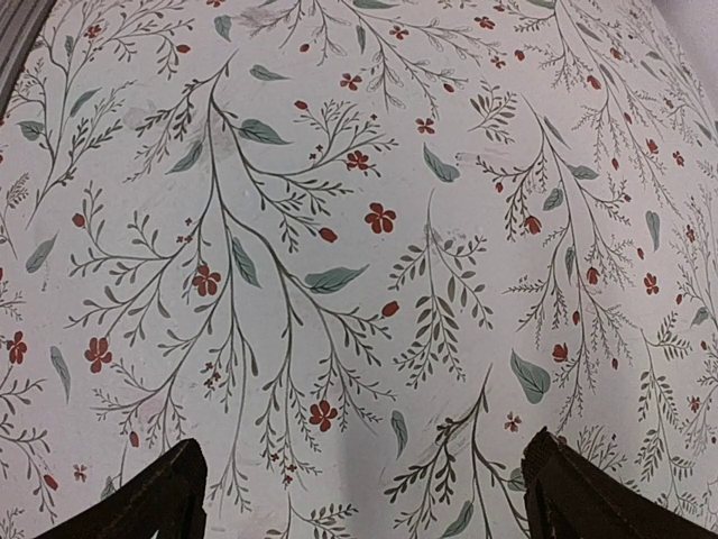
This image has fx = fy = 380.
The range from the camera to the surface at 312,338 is 0.183 m.
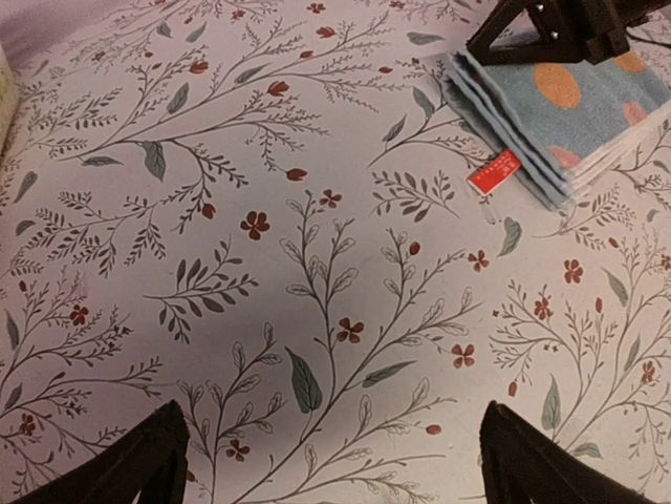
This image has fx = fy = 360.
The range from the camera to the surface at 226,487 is 0.153 m.
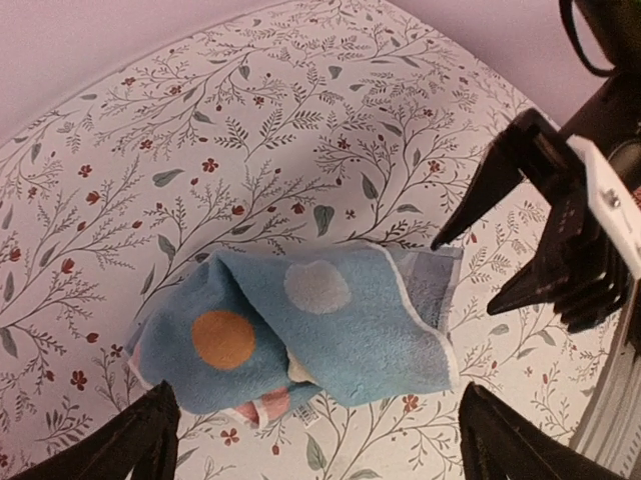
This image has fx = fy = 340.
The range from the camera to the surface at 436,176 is 0.359 m.
